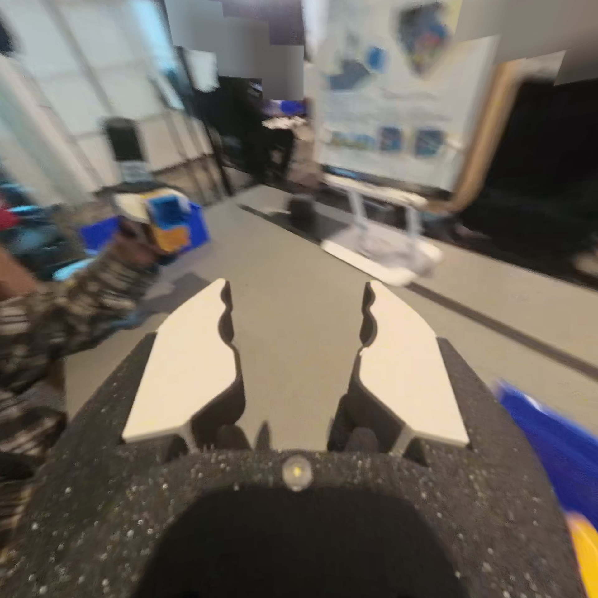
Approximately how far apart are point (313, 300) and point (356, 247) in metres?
0.195

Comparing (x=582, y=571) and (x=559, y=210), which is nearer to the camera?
(x=582, y=571)

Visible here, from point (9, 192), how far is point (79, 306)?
3148 mm

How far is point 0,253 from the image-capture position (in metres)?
0.758

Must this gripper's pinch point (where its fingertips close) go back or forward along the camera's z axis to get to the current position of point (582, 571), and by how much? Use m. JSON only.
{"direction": "forward", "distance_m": 0.043}

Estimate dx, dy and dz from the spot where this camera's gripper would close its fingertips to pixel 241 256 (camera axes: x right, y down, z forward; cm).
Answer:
(-15.0, -10.1, 51.5)

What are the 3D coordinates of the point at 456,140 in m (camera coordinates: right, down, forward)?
(0.209, -0.210, 0.332)

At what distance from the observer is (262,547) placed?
0.132 ft

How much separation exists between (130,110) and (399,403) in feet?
18.784

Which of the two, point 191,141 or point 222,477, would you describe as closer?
point 222,477

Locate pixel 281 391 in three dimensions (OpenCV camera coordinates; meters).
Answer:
(-0.026, 0.136, 0.371)

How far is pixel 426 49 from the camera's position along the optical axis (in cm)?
32.0

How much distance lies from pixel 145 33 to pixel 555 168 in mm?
5622

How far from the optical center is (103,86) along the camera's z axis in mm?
3756

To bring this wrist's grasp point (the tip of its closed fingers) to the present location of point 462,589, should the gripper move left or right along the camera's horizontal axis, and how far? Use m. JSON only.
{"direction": "right", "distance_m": 0.024}

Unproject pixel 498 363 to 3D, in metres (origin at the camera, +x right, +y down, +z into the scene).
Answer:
(0.279, 0.090, 0.351)

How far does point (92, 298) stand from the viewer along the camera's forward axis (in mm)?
441

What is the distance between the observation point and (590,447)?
19.5cm

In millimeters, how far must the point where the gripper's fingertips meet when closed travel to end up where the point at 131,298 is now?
459

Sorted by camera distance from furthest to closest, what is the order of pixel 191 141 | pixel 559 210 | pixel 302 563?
pixel 191 141 > pixel 559 210 > pixel 302 563

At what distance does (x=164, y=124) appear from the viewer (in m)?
4.362

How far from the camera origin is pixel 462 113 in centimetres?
31.7

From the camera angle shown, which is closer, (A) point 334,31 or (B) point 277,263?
(A) point 334,31

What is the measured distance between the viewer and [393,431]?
0.209ft

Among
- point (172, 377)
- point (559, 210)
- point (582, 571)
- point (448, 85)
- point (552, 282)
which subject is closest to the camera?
point (172, 377)

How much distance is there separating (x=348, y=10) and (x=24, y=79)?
17.152ft

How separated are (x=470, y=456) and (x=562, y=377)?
0.410 meters
